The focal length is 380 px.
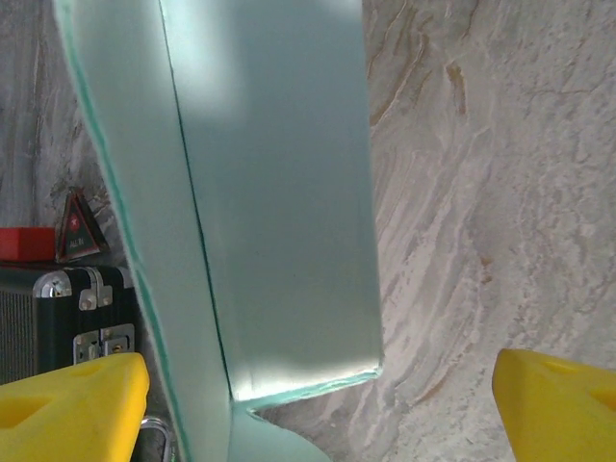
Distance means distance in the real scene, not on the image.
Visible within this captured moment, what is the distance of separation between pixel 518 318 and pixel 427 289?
38mm

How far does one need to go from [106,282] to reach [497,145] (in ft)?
0.81

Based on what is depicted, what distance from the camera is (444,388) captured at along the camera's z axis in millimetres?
170

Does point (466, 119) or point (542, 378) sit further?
point (466, 119)

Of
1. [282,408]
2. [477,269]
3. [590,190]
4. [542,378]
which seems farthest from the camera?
[282,408]

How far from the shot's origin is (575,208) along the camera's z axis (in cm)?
14.5

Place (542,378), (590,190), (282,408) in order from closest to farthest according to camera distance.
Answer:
1. (542,378)
2. (590,190)
3. (282,408)

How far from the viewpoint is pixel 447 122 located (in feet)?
0.56

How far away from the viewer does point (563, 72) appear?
147 mm

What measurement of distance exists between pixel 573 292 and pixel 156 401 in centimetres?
26.8

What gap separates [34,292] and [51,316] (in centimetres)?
1.8

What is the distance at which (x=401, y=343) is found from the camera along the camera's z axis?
0.591ft

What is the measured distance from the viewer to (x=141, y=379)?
0.306 ft

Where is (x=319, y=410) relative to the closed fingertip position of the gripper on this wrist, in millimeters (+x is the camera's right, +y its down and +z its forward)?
(2, 62, 111)

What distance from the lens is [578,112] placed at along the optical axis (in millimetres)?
144

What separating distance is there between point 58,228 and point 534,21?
0.38 meters

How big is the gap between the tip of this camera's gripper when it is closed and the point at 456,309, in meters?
0.10

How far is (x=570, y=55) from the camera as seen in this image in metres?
0.15

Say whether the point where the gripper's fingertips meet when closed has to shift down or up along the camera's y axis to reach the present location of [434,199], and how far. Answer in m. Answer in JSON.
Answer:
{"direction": "up", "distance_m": 0.050}

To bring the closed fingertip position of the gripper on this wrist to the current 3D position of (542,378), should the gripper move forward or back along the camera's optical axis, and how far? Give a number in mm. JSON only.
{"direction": "back", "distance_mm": 18}

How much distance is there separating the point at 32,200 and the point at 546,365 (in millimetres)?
438

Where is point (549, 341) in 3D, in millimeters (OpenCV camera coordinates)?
(95, 44, 150)

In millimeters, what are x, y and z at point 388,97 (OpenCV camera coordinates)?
(37, -65, 183)

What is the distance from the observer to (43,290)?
22.6 centimetres

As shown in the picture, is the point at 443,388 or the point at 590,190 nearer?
the point at 590,190

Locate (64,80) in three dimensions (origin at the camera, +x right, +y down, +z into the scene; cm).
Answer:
(-22.2, -13.6, 33.5)

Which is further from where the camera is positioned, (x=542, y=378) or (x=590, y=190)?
(x=590, y=190)
